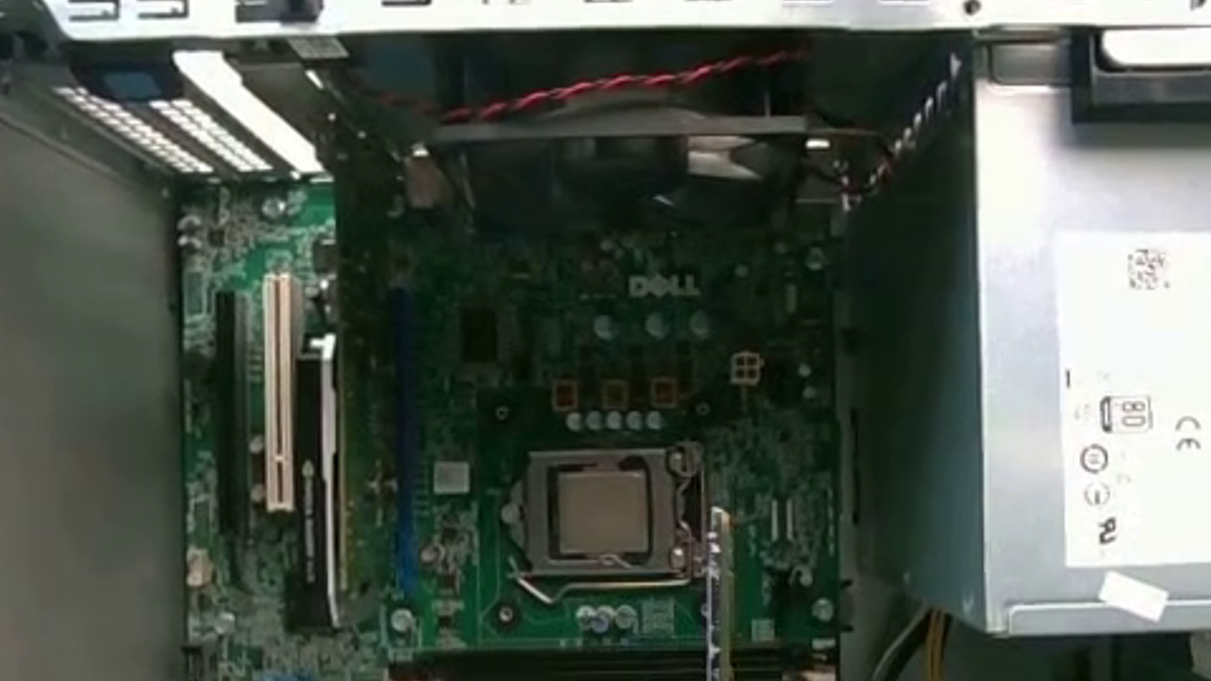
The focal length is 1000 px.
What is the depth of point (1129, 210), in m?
0.234
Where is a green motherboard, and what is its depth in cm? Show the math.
Position in the image: (546, 407)
Endpoints: (188, 507), (839, 500)
Apparent size = √((839 − 188)² + (507 − 500)²) = 651 px
True size ≈ 24.3 cm
Depth = focal length × true size ÷ apparent size = 1000 × 24.3 ÷ 651 = 37.3 cm
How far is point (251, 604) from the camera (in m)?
0.371
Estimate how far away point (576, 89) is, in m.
0.226
